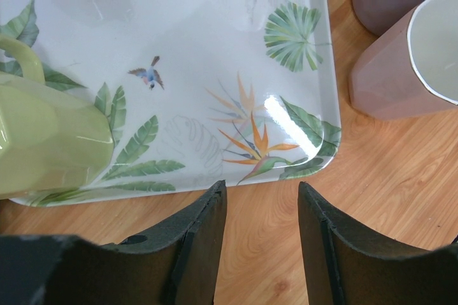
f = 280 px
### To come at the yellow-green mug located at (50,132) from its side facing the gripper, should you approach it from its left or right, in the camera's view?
right

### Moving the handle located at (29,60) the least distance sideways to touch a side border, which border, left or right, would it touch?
left

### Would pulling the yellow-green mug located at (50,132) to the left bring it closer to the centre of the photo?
no

